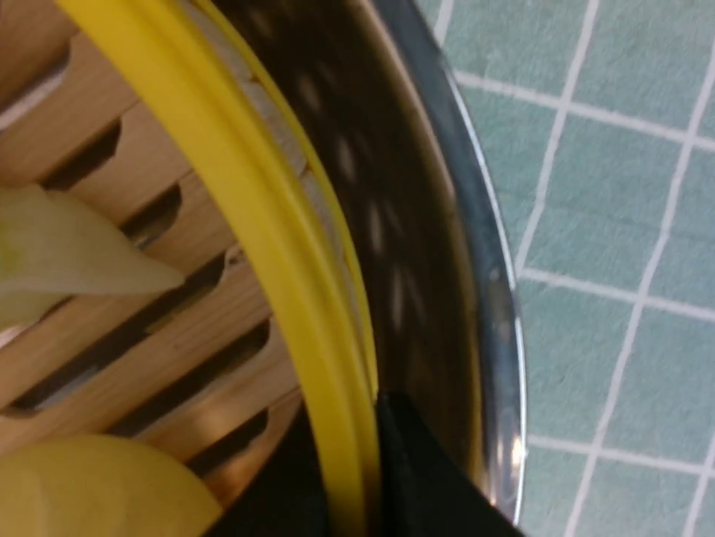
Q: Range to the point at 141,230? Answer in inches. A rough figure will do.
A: 5
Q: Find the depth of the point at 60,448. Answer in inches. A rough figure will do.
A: 5
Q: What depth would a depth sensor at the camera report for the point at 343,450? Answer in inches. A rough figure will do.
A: 3
